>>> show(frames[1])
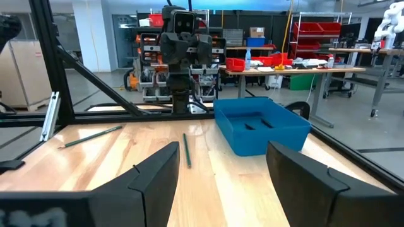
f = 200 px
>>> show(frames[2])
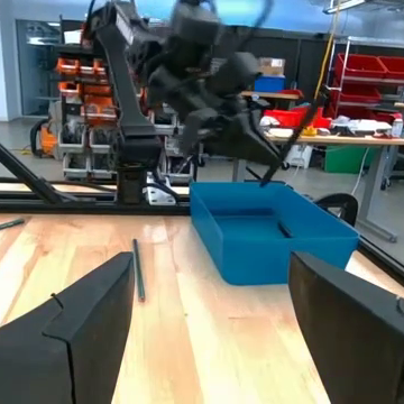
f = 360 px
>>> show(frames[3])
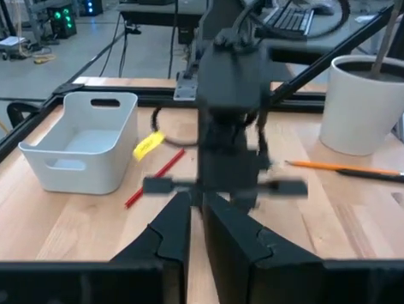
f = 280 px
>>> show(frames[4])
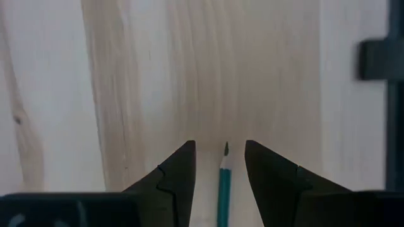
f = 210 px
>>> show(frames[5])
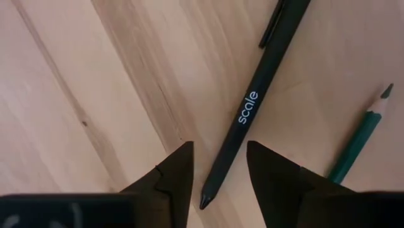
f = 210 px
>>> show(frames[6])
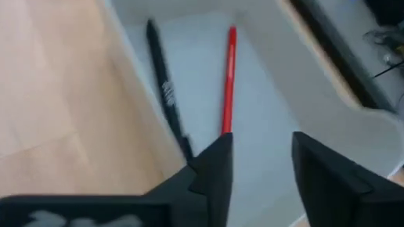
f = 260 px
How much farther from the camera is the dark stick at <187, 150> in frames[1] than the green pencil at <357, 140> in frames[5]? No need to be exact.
37 cm
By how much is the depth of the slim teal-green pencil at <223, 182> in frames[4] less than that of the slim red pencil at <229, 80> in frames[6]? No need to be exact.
7 cm
